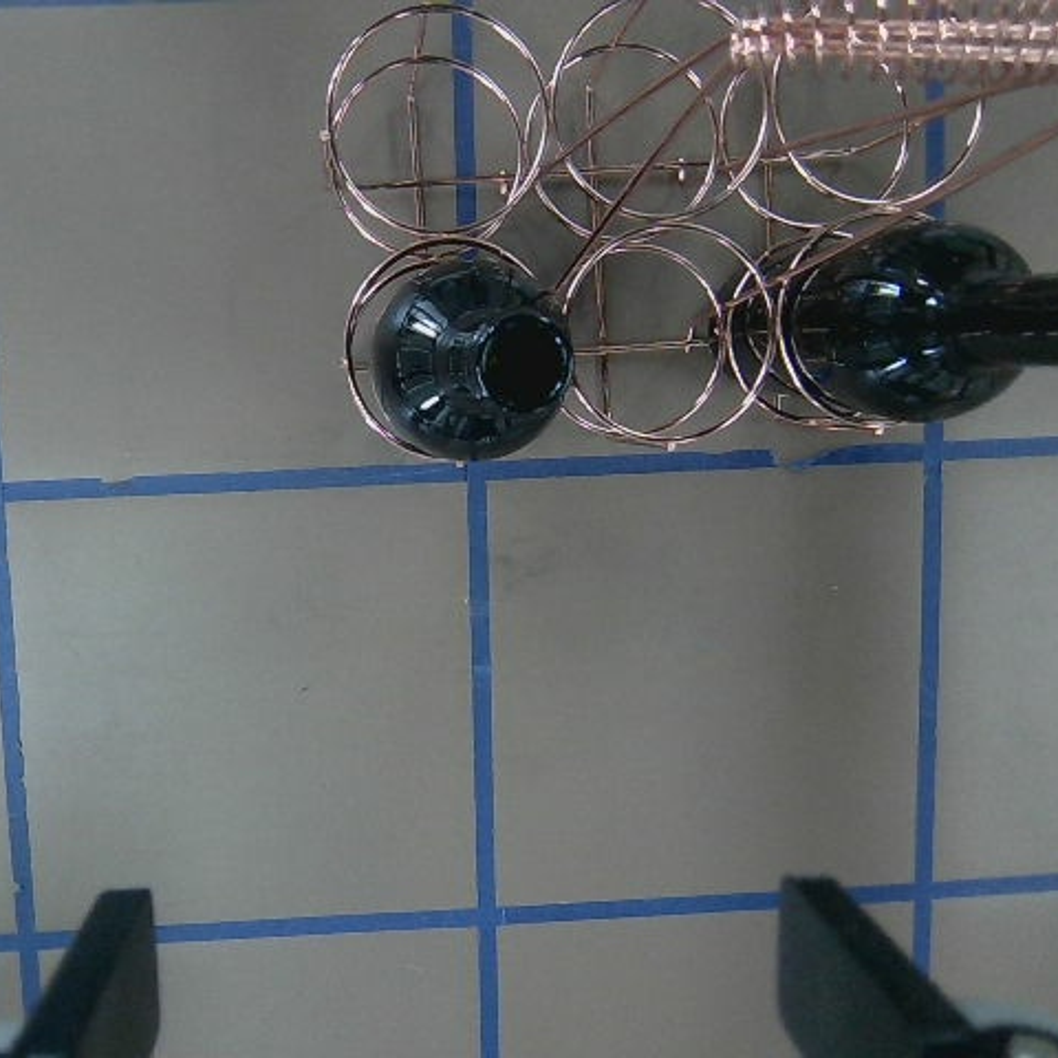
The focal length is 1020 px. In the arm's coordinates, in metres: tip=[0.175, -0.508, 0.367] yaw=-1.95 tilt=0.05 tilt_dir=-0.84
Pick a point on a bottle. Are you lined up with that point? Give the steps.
Bottle: pixel (474, 353)
Going straight down, the gripper lands at: (395, 606)
Error right in the image: about 0.016 m
Error up in the image: about 0.099 m
Image right, in the arm's axes = (cos(yaw), sin(yaw)) = (cos(-1.95), sin(-1.95)) = (-0.370, -0.929)
Image up, in the arm's axes = (-sin(yaw), cos(yaw)) = (0.929, -0.370)
Move = error right * image right + error up * image up = 0.016 * (-0.370, -0.929) + 0.099 * (0.929, -0.370) = (0.086, -0.051) m
Goal = tip + move = (0.175, -0.508) + (0.086, -0.051) = (0.261, -0.559) m
Distance to move = sqrt(0.086^2 + (-0.051)^2) = 0.100 m
Lined up (within 0.02 m)? 0.100 >= 0.02, so no
